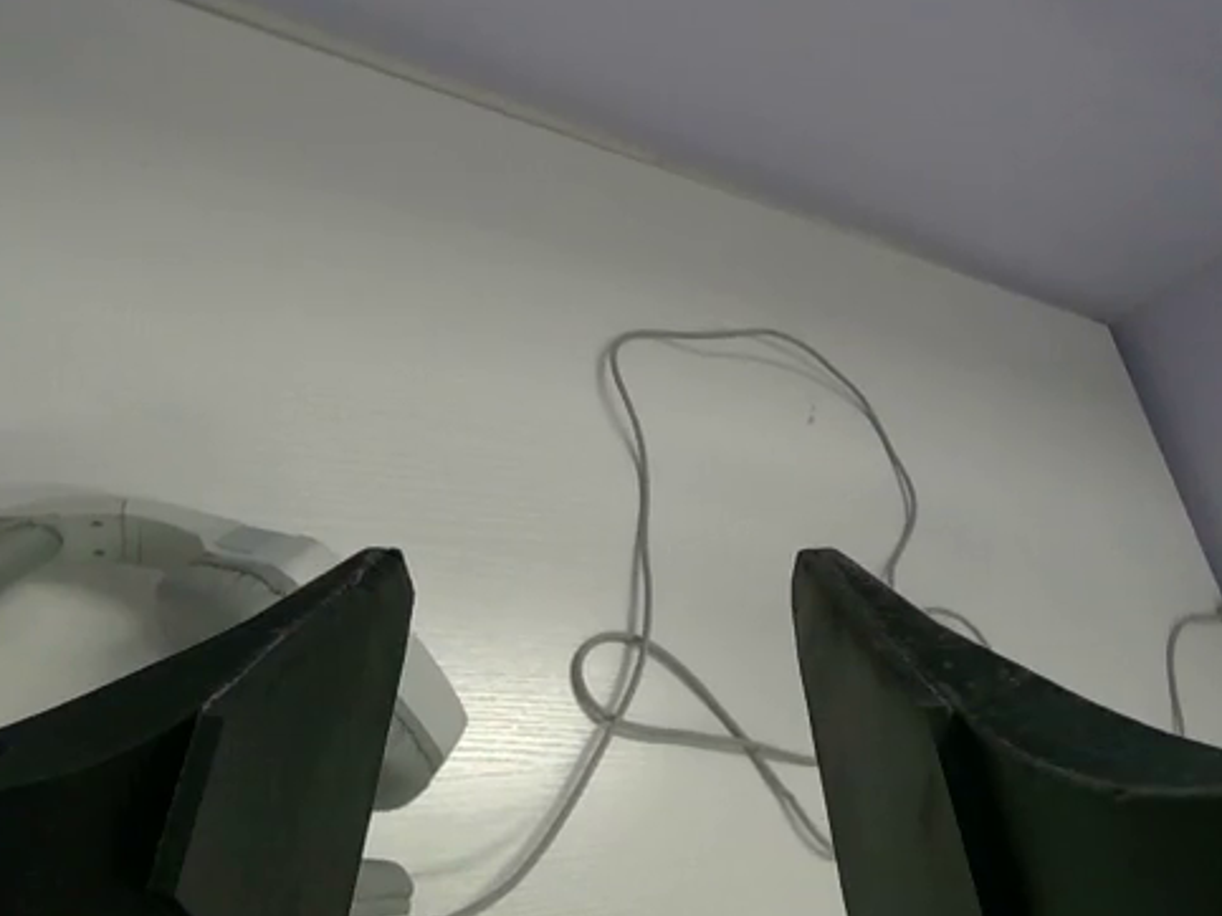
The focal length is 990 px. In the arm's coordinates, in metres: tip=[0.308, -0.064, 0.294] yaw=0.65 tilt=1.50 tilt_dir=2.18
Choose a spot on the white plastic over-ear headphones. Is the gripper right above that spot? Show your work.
White plastic over-ear headphones: pixel (226, 568)
Spot straight below the gripper: (209, 892)
Offset right in the picture ≈ -0.028 m
Offset up in the picture ≈ 0.092 m
Picture right, in the arm's axes = (cos(yaw), sin(yaw)) = (cos(0.65), sin(0.65)) = (0.796, 0.605)
Picture up, in the arm's axes = (-sin(yaw), cos(yaw)) = (-0.605, 0.796)
Move = offset right × picture right + offset up × picture up = -0.028 × (0.796, 0.605) + 0.092 × (-0.605, 0.796) = (-0.078, 0.056) m
Target = tip + move = (0.308, -0.064) + (-0.078, 0.056) = (0.230, -0.008) m
Distance to move = √((-0.078)² + 0.056²) = 0.096 m
Lined up (within 0.02 m)? 0.096 ≥ 0.02, so no
